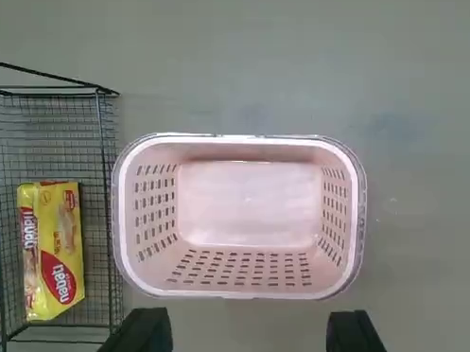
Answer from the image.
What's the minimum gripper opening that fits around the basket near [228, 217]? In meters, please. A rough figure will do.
~0.20 meters
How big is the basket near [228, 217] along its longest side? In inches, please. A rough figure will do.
~12 inches
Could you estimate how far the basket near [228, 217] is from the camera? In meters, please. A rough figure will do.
~0.60 meters
